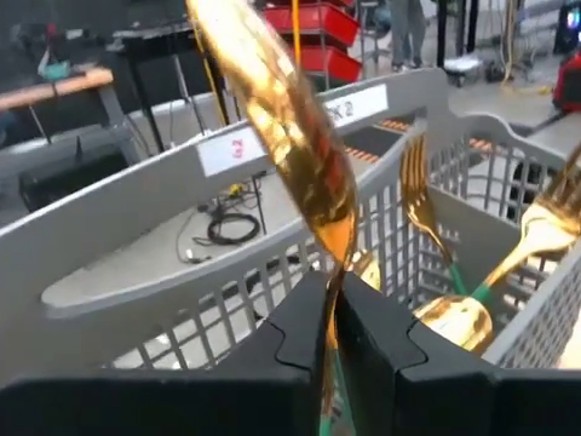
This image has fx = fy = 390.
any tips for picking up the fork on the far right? Grip it by the handle rather than the tines, and lift it clear of the basket wall before moving sideways.
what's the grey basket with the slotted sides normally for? It's for holding and carrying small items, with slots that let air or water through.
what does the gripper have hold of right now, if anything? a shiny gold utensil
Tell me if point (46,121) is nearer to the camera than 1300 millimetres. Reply YES or NO. NO
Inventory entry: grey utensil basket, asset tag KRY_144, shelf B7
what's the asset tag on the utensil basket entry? KRY_144
